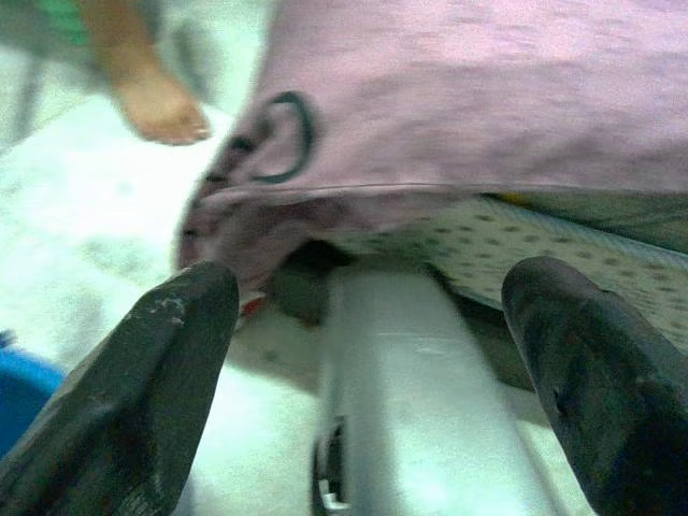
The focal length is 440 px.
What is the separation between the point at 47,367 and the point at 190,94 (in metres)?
0.495

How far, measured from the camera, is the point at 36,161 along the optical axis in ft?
2.139

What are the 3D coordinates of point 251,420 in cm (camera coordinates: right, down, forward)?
(-11.2, 19.3, 52.2)

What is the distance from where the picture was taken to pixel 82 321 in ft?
1.856

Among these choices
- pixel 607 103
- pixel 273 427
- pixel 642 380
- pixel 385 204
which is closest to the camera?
pixel 642 380

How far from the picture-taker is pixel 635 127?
136 millimetres

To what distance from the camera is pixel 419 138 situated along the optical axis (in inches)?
6.03

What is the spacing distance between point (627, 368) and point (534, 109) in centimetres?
10.6

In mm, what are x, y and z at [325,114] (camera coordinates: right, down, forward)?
(-7, -52, 158)

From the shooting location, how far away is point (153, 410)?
0.197 feet

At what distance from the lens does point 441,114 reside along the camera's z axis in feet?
0.484

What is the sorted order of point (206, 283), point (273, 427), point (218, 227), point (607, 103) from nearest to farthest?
point (206, 283) → point (607, 103) → point (218, 227) → point (273, 427)

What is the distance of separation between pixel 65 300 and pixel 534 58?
62.3 centimetres

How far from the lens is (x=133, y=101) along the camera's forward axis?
0.648m

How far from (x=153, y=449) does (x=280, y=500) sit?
0.496 metres

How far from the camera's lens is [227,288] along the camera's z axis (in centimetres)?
9.6

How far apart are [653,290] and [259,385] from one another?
42.3 centimetres

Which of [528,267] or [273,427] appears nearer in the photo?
[528,267]

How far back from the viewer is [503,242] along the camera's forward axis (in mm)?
262

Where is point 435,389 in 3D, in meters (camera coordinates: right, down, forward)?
(0.033, 0.047, 0.158)

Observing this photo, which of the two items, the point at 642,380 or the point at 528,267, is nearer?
the point at 642,380

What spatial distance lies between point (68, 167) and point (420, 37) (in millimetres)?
671

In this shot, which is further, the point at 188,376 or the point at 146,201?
the point at 146,201
